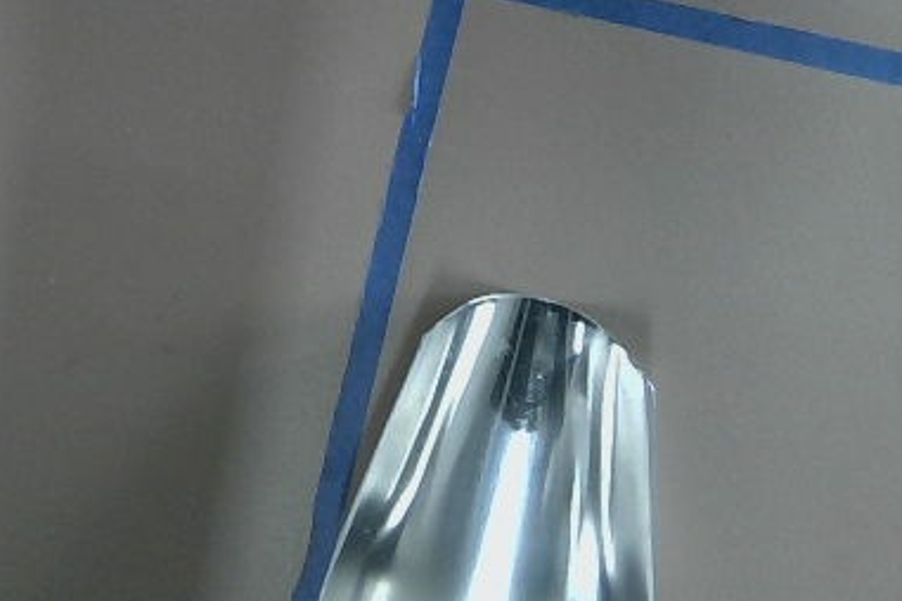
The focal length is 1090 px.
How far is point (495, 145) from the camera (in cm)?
34.2
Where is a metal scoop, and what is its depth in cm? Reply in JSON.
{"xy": [486, 590], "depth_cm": 32.6}
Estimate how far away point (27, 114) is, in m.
0.351
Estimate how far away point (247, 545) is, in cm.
35.8
